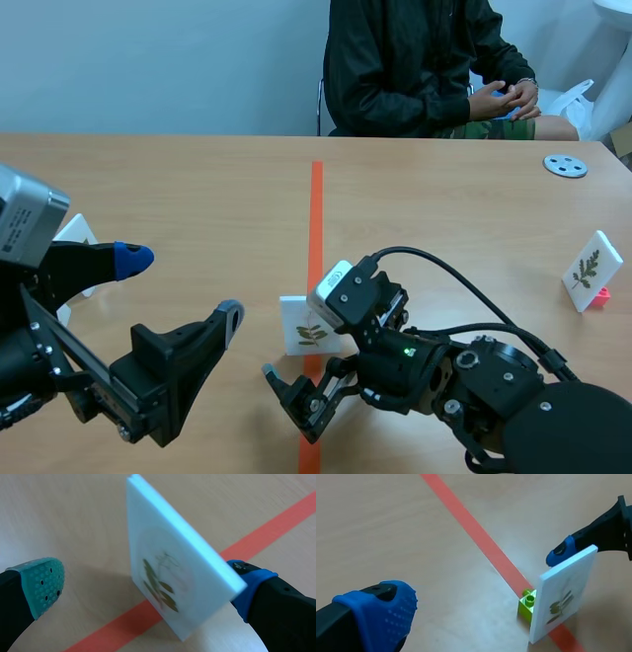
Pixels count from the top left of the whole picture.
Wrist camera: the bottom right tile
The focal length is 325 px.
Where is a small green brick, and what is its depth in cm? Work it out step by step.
Pixel: (526, 604)
Edge pixels: (523, 619), (529, 589)
Apparent span = √((529 − 523)² + (619 − 589)²) = 31 px
Real span ≈ 2.8 cm
Distance from the camera = focal length × real span ÷ apparent span = 325 × 2.8 ÷ 31 = 29.4 cm
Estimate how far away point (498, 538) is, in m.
0.364
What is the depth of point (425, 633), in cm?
29.3
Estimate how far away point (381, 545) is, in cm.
34.5
